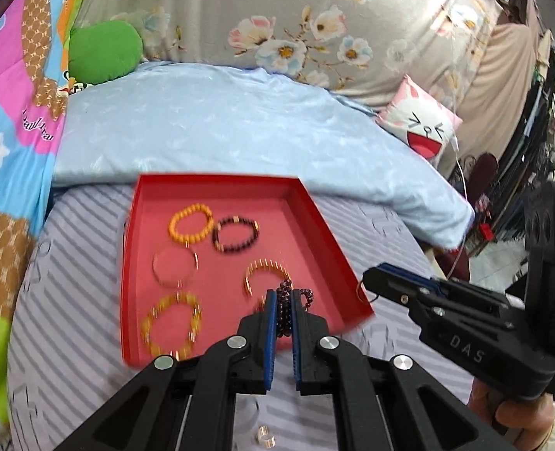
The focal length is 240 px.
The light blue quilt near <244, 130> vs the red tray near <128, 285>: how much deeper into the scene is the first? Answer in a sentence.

The camera's distance to the light blue quilt near <244, 130> is greater than its distance to the red tray near <128, 285> by 287 millimeters.

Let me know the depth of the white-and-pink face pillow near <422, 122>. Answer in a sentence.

In camera coordinates, the white-and-pink face pillow near <422, 122> has a depth of 875 millimeters.

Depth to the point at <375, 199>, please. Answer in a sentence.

In this image, the depth of the point at <375, 199> is roughly 478 millimeters.

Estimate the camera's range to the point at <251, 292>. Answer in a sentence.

Looking through the camera, the point at <251, 292> is about 260 millimeters away.

